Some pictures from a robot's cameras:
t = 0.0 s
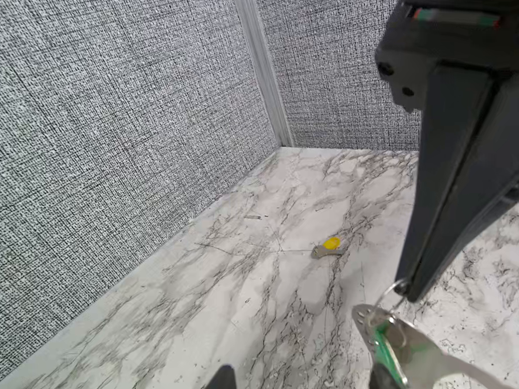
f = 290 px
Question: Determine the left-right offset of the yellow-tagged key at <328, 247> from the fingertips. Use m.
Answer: right: 0.051 m

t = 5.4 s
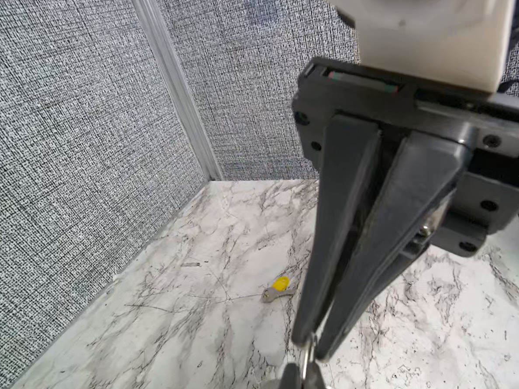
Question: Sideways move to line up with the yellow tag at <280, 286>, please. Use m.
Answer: left: 0.026 m

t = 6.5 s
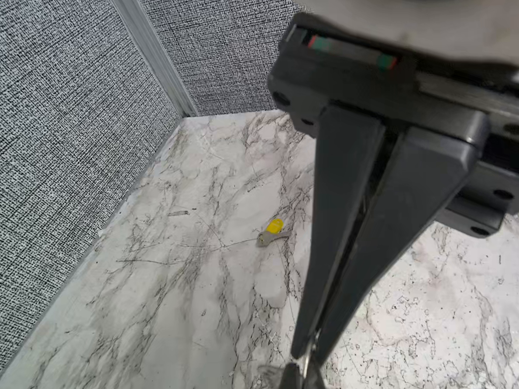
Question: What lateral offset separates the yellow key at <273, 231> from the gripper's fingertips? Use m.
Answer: left: 0.035 m

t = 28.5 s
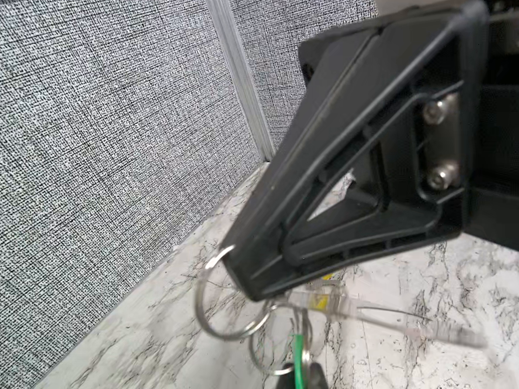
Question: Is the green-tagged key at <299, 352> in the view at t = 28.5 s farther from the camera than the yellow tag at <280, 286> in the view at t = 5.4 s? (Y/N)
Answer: N

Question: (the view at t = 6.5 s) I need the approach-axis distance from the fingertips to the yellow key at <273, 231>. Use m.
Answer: 0.332 m

